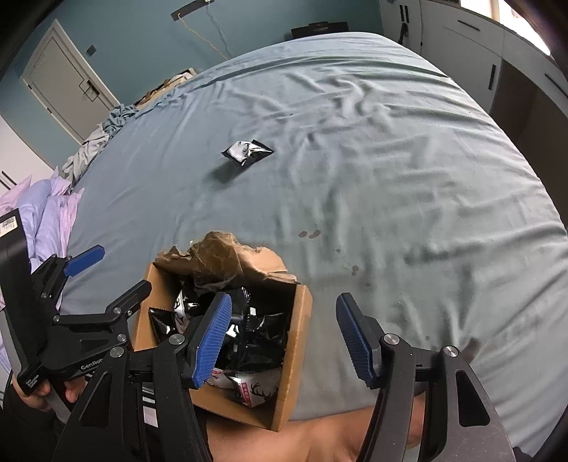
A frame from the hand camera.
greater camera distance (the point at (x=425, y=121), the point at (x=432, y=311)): The point at (x=425, y=121)
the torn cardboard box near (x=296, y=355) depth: 164 mm
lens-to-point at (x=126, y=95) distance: 1208 mm
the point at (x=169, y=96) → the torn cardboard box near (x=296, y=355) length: 1009 mm
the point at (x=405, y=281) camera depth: 210 mm
